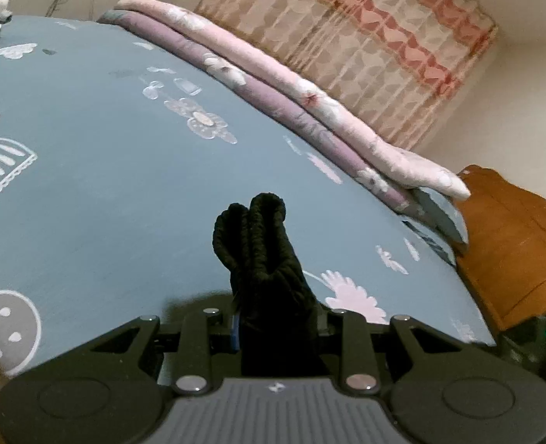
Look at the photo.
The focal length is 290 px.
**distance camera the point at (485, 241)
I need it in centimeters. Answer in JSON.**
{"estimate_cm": 118.8}

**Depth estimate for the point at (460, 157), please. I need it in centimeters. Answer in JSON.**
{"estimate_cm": 196.8}

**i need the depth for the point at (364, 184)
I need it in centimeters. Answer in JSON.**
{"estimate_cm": 118.5}

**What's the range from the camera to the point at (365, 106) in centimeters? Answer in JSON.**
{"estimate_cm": 240.0}

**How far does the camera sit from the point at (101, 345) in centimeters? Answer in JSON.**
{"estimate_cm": 7.2}

